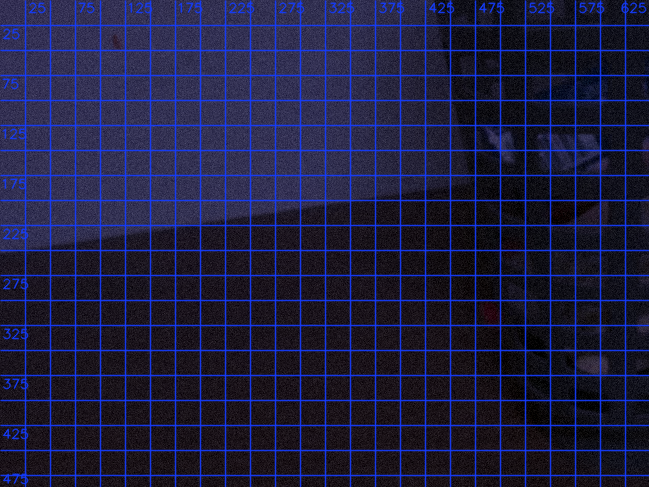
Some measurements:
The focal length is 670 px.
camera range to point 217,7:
22.6 inches
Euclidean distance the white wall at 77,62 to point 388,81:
10.2 inches
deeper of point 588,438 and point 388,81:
point 388,81
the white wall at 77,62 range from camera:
23.9 inches
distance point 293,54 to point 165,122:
5.1 inches
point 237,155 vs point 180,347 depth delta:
6.4 inches
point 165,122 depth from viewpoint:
24.5 inches
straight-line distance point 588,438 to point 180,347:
11.1 inches
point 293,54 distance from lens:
23.0 inches
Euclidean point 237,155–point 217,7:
4.9 inches
